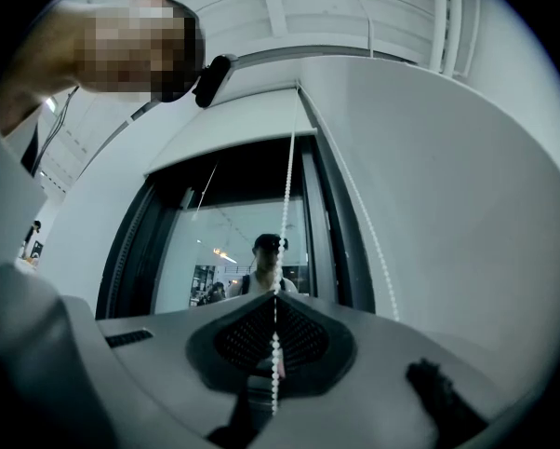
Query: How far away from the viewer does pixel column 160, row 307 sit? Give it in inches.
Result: 17.2 in.
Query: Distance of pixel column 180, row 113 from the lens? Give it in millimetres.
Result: 644 mm.
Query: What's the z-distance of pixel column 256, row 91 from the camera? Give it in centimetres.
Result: 74.6 cm.
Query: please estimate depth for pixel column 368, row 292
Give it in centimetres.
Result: 17.9 cm.
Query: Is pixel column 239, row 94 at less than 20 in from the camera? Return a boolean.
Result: False
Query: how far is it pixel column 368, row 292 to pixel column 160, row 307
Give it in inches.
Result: 29.0 in.
